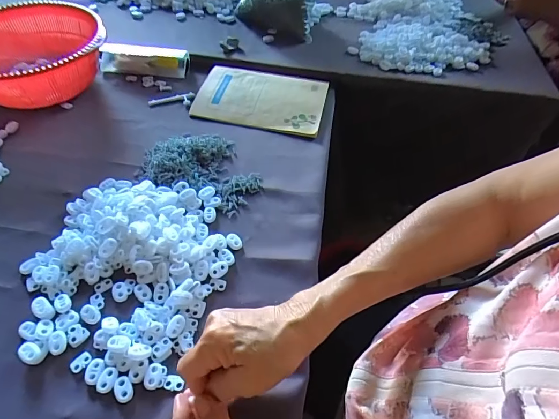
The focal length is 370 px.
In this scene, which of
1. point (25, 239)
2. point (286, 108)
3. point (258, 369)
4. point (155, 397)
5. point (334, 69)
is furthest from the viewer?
point (334, 69)

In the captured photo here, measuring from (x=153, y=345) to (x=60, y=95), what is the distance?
0.45 metres

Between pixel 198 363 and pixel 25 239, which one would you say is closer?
pixel 198 363

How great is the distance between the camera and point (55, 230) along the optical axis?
17.37 inches

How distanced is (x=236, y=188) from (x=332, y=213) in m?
0.39

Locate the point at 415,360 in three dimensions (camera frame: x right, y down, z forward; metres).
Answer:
(0.111, 0.124, 0.303)

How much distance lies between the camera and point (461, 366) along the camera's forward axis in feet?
0.88

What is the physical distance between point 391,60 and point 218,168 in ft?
1.33

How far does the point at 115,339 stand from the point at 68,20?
59.4cm

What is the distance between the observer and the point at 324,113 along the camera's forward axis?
0.60 metres

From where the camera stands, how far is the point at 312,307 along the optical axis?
0.29m

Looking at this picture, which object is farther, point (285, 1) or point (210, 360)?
point (285, 1)

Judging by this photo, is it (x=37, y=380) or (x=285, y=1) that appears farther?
(x=285, y=1)

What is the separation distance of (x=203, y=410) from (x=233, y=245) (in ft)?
0.60

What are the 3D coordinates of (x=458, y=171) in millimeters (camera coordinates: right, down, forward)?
(367, -79, 758)

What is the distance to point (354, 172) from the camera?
75.2 cm

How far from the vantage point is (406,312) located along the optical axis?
41.7 centimetres

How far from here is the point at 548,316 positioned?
8.27 inches

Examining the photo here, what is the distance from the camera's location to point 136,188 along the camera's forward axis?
46.7 cm

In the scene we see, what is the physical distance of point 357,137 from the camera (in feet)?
2.27

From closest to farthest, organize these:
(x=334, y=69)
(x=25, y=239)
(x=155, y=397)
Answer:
(x=155, y=397)
(x=25, y=239)
(x=334, y=69)

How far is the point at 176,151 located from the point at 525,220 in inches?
16.06

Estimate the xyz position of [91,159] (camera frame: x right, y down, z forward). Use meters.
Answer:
(-0.267, -0.070, 0.515)
